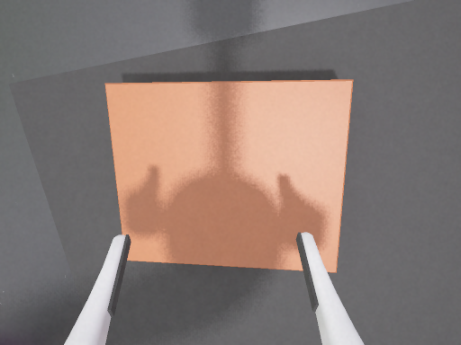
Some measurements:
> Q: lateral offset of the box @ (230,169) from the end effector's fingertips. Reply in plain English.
Close to 0.9 centimeters to the right.
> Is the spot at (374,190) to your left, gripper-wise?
no
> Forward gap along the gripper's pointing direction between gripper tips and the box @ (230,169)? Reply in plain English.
Approximately 6.0 centimeters.
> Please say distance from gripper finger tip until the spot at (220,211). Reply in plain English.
6.4 centimeters, roughly.
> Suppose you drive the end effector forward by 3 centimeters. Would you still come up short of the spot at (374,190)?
yes
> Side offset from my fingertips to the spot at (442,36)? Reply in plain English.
Approximately 13.6 centimeters to the right.
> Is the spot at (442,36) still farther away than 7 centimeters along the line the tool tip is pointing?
yes
